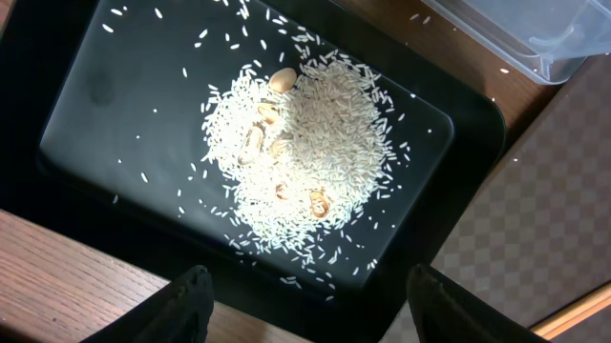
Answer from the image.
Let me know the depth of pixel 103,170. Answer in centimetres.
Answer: ~20.8 cm
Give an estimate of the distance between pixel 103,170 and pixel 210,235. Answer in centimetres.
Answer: ~8.4 cm
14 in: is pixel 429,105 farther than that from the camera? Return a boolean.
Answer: false
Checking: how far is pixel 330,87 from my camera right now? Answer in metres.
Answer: ~0.209 m
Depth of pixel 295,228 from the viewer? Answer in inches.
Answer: ~8.9 in
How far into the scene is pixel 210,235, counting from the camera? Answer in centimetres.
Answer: ~22.2 cm
